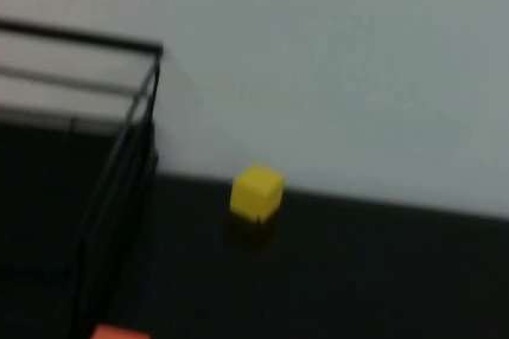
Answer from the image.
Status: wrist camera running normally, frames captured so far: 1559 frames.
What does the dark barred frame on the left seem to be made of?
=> Metal, probably wire
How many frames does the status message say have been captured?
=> The status message says 1559 frames have been captured.
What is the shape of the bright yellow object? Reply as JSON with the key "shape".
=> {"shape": "cube"}
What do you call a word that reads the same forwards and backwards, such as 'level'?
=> A palindrome
The yellow cube located at (254, 193) is how far from the camera? Measure in inches. No need to be exact.
=> 26
What's the actual width across the yellow cube located at (254, 193)? Measure in inches. No need to be exact.
=> 2
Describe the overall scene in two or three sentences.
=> A small yellow block sits on a black surface in front of a plain pale wall. On the left is a dark open frame with thin bars, and a bit of something orange-red shows at the bottom edge. The picture is rather blurry.
